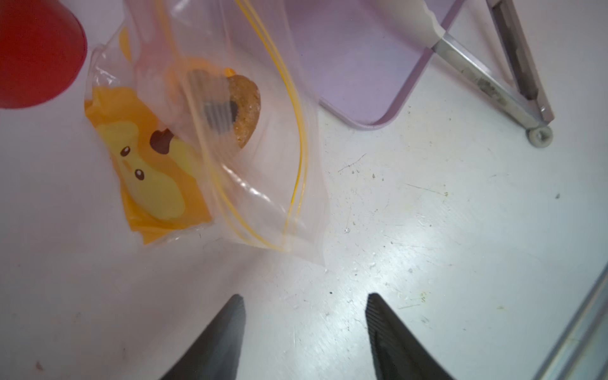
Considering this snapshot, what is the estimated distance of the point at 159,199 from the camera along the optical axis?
16.0 centimetres

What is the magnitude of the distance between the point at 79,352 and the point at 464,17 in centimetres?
48.0

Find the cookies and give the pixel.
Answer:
[244, 109]

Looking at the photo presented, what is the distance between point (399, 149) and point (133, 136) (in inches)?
9.05

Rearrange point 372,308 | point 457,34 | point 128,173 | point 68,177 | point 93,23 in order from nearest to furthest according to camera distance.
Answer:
point 372,308 → point 128,173 → point 68,177 → point 93,23 → point 457,34

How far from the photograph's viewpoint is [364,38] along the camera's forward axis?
23.0cm

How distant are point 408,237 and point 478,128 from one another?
0.454ft

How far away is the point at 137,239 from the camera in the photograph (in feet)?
0.584

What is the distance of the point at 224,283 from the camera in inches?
7.06

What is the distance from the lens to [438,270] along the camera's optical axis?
0.651 ft

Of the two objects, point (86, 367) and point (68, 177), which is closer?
point (86, 367)

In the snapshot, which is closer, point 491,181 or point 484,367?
point 484,367

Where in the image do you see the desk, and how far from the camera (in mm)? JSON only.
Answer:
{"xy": [427, 229], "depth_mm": 204}

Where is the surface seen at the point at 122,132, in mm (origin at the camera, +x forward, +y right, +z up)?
(159, -136, 38)

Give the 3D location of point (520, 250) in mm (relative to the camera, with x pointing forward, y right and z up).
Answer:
(209, 213, -59)

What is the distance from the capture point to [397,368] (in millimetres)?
68

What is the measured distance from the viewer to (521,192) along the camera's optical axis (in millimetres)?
219

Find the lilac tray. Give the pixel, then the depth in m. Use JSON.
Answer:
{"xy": [361, 66], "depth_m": 0.224}

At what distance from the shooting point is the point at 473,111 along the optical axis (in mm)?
230

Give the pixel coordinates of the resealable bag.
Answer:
(262, 184)

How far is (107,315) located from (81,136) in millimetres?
144
